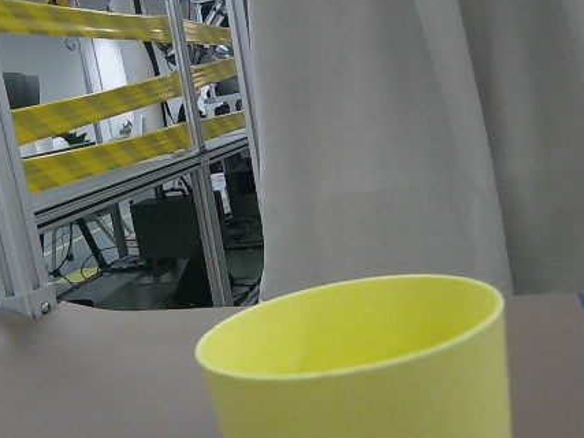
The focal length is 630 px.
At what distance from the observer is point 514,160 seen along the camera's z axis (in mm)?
919

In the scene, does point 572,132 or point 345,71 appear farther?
point 345,71

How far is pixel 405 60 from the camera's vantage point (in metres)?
0.940

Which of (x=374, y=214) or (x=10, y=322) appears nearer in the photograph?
(x=10, y=322)

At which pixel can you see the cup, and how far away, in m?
(368, 415), 0.141 m

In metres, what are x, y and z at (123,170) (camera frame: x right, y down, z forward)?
(-0.501, -0.145, 1.859)

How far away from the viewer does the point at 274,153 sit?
0.986 m

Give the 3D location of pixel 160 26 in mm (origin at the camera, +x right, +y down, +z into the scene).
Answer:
(-460, -674, 2185)

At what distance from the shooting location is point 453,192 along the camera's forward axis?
0.920m

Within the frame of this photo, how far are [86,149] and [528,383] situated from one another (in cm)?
156.0

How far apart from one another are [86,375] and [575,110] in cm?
72.0

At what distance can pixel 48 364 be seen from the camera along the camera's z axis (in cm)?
40.3

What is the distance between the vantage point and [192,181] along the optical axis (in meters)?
2.296

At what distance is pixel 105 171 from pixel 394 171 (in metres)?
1.048

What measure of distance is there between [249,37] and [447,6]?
29.6 cm

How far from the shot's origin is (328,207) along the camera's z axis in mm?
1013

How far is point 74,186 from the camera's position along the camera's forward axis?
163.0cm

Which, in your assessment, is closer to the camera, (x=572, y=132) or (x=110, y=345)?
(x=110, y=345)
